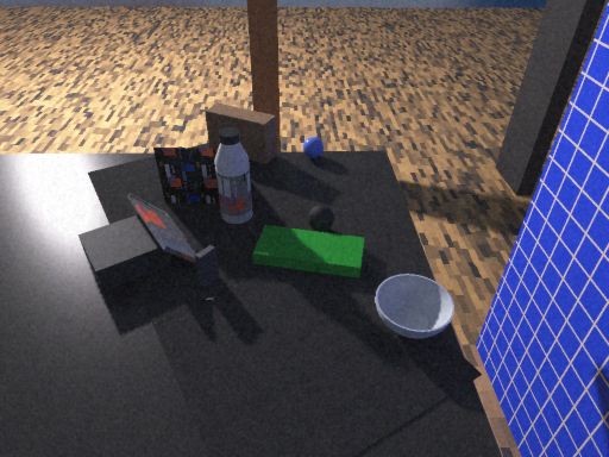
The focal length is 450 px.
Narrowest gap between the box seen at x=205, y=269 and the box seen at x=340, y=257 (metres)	0.050m
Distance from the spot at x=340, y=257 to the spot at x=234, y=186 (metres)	0.187m
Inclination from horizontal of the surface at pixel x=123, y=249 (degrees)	0 degrees
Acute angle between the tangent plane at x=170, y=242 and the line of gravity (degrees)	43 degrees
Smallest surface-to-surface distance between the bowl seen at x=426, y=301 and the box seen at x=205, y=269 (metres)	0.209m
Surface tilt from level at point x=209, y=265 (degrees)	90 degrees
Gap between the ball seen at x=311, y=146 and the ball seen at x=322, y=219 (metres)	0.186m
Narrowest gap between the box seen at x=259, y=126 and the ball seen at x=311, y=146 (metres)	0.049m
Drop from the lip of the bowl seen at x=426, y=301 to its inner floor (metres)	0.034m
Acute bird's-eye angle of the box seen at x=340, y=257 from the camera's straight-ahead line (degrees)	80 degrees
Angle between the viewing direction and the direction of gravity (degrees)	52 degrees
